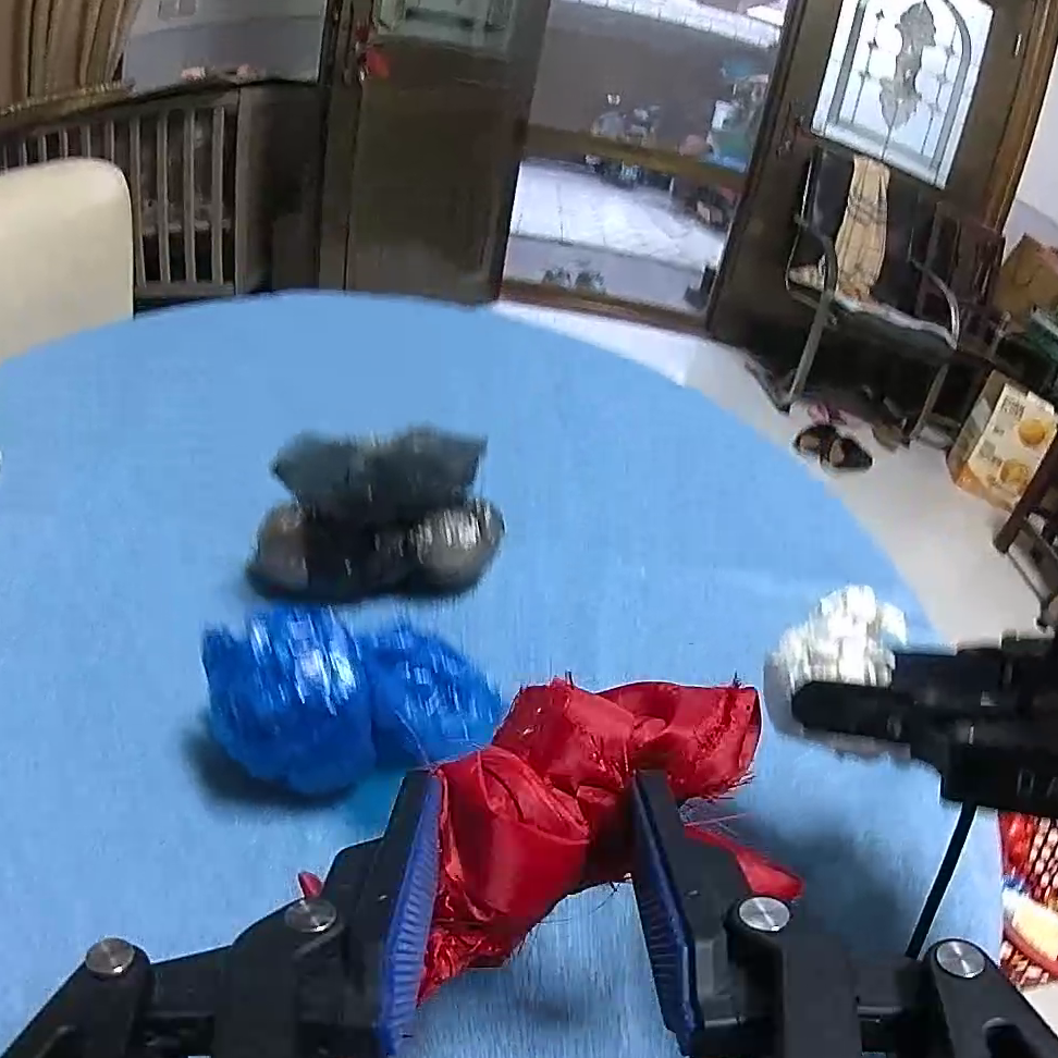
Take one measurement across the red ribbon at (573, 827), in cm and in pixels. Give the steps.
True size ≈ 3.9 cm
Endpoints: (497, 733), (616, 881)
Apparent size = sqrt((616 - 497)^2 + (881 - 733)^2) = 190 px
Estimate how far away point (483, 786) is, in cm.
11.7
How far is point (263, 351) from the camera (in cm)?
53.6
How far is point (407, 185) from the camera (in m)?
1.75
